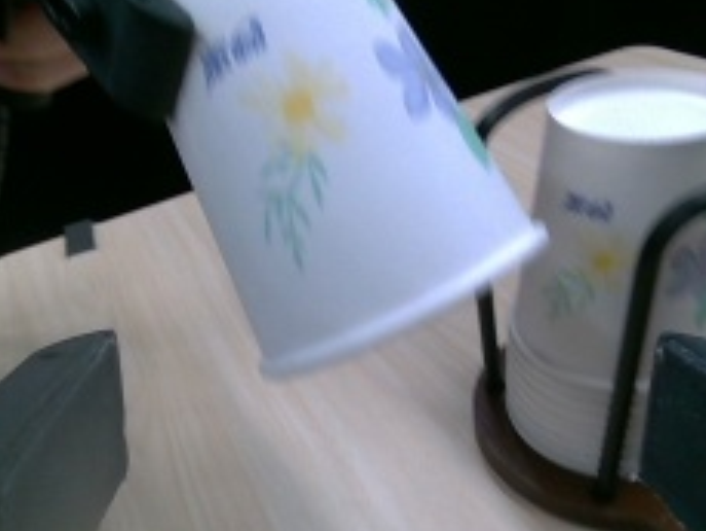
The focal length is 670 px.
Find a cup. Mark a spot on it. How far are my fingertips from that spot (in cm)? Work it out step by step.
Where the fingertips would meet: pixel (375, 362), depth ≈ 11.2 cm
Cup: pixel (365, 214), depth ≈ 12.0 cm
Ahead = object depth - fingertip depth = 12.0 - 11.2 = 0.8 cm
Right of the fingertips ≈ -0.1 cm
Down from the fingertips ≈ -2.6 cm
Total distance = √(ahead² + right² + down²) = √(0.8² + (-0.1)² + (-2.6)²) = 2.7 cm
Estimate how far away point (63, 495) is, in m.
0.076
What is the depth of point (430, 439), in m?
0.281
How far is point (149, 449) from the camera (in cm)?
30.2
